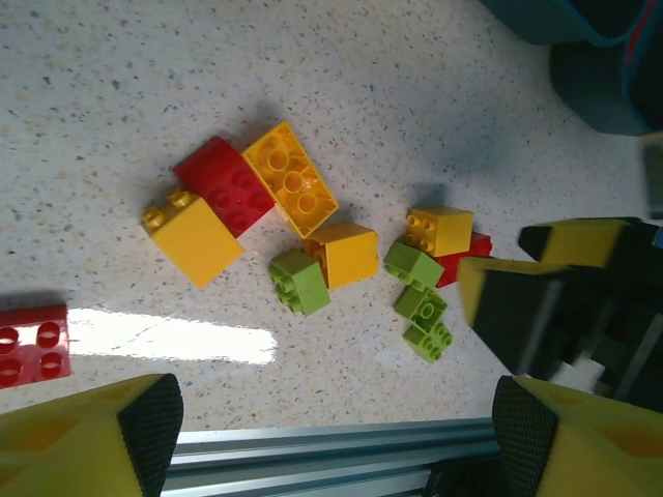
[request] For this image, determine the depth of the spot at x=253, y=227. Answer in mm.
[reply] 251
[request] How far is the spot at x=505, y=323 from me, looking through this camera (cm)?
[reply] 20
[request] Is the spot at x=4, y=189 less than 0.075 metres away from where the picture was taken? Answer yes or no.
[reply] No.
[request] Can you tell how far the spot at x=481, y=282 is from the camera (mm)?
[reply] 212
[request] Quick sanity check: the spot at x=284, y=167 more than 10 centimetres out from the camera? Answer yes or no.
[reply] Yes.
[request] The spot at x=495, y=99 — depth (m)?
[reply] 0.34
